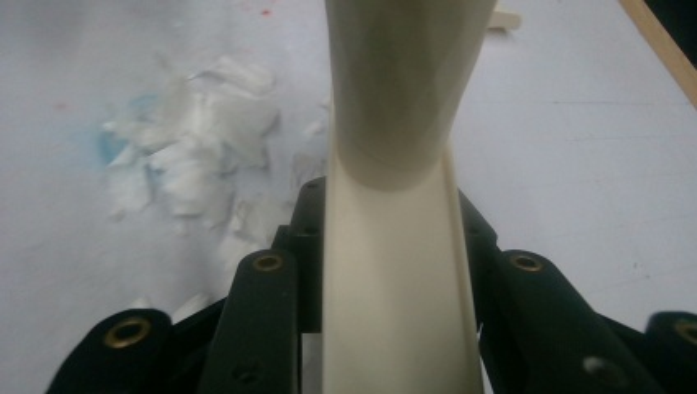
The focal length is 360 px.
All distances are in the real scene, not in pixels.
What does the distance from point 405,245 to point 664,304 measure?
7.83 inches

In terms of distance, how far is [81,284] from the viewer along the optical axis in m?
0.121

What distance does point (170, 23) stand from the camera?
17.9cm

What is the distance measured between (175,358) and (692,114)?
39.1 centimetres

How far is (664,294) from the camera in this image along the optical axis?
0.634 ft

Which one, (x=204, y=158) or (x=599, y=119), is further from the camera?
(x=599, y=119)

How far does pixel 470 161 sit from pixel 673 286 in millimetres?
133

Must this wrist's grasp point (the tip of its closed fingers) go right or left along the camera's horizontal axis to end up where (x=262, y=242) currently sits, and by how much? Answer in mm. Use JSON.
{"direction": "left", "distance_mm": 43}

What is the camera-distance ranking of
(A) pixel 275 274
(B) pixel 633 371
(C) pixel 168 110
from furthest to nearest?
1. (C) pixel 168 110
2. (A) pixel 275 274
3. (B) pixel 633 371

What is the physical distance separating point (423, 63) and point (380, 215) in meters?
0.035

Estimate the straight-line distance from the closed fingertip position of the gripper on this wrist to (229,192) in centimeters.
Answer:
6.8

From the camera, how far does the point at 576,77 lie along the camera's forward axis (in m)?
0.260

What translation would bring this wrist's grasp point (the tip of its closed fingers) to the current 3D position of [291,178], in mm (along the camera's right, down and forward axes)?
(-34, -15, 47)

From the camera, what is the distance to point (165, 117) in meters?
0.156

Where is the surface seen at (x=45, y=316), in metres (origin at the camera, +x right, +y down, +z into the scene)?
(-0.098, 0.039, 0.115)

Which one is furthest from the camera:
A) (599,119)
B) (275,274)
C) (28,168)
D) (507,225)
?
(599,119)

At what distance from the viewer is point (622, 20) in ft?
1.053

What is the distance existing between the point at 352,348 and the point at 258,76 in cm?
15.1

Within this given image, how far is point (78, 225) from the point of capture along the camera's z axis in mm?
128

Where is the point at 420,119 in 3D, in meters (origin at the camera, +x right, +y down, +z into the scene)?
(0.015, -0.016, 0.073)

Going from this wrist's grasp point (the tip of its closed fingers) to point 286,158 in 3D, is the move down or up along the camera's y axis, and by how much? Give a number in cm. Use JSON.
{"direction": "up", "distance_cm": 2.4}

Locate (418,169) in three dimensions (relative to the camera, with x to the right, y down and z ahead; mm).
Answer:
(17, -7, 88)

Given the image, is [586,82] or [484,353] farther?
[586,82]

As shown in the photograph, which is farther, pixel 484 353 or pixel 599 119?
pixel 599 119

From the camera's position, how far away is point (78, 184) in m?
0.134

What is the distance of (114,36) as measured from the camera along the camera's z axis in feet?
0.547
